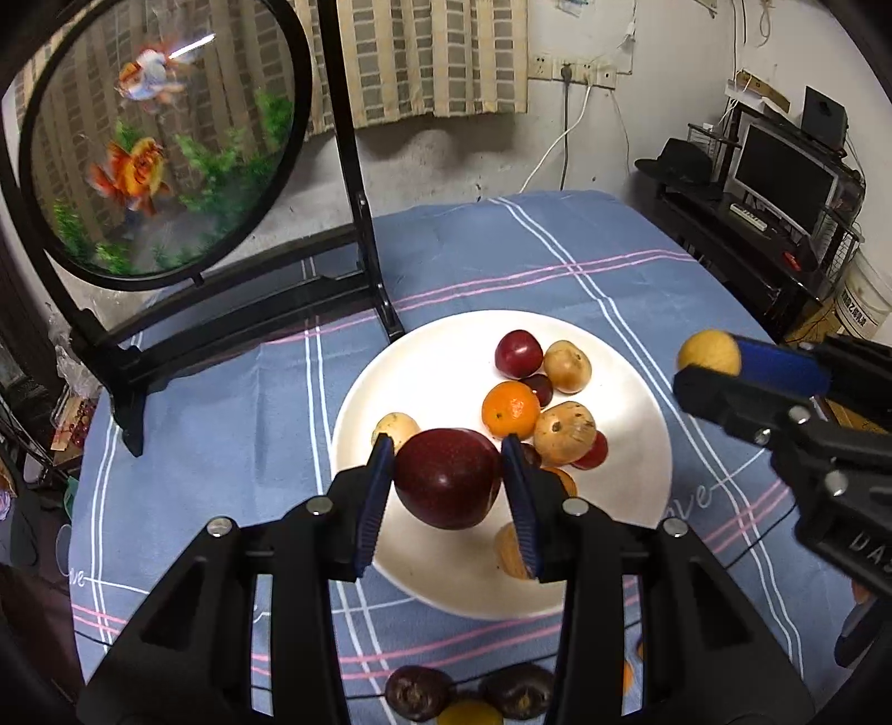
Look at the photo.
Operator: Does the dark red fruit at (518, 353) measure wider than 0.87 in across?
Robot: Yes
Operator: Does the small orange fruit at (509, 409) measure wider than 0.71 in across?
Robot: Yes
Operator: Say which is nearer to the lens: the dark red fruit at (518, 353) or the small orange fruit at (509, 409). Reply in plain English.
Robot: Going with the small orange fruit.
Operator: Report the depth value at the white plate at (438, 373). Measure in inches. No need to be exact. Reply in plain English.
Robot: 12 in from the camera.
